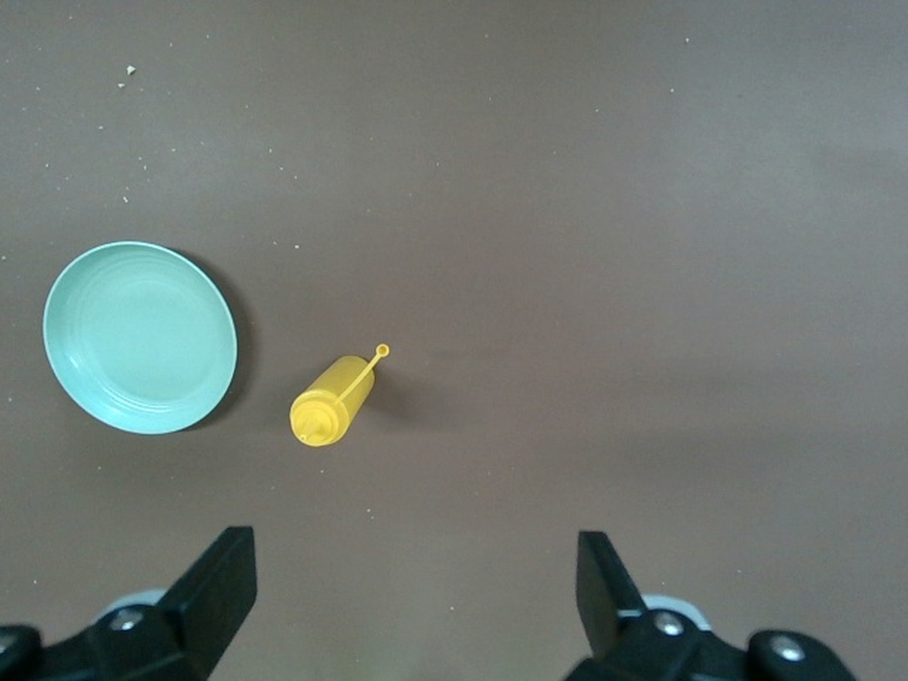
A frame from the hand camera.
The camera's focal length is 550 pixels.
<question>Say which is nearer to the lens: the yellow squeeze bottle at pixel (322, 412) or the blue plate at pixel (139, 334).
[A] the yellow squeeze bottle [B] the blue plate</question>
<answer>[A] the yellow squeeze bottle</answer>
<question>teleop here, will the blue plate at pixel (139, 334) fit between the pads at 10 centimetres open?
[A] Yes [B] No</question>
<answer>[B] No</answer>
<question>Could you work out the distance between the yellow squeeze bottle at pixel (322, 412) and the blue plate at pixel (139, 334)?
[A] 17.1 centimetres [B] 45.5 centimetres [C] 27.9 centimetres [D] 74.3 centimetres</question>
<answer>[C] 27.9 centimetres</answer>
